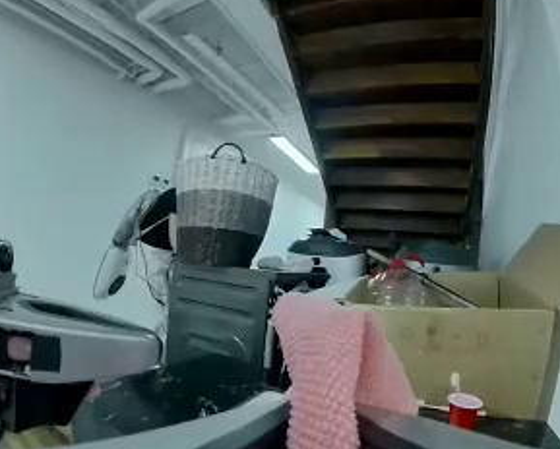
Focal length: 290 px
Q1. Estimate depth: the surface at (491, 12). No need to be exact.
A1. 1.2m

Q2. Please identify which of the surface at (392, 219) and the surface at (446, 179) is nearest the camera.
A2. the surface at (446, 179)

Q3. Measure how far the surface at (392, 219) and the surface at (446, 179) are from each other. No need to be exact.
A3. 0.7m

